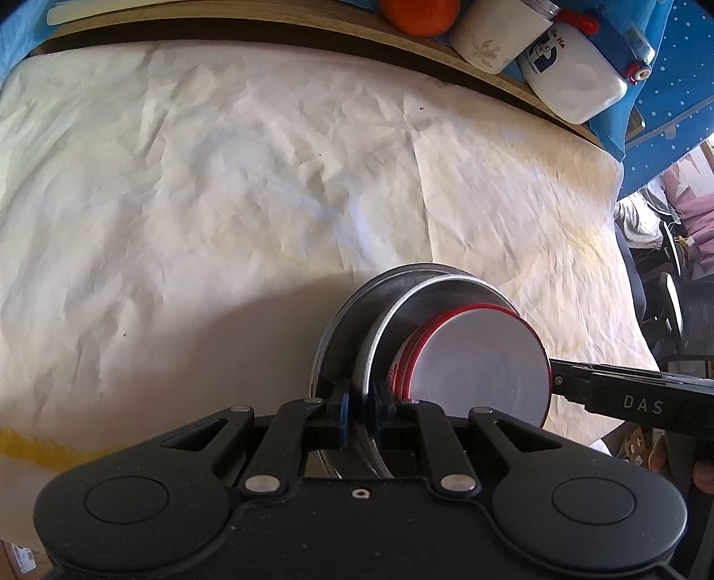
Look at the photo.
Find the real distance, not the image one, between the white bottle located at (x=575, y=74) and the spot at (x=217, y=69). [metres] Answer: 0.345 metres
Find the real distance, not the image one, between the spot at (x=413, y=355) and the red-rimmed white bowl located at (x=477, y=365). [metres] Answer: 0.036 metres
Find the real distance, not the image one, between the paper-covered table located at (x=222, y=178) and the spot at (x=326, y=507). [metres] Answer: 0.213 metres
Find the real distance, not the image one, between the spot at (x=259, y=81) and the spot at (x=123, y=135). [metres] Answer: 0.123 metres
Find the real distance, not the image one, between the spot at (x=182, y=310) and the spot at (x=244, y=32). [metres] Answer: 0.255 metres
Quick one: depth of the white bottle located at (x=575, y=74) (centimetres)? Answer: 22.3 centimetres
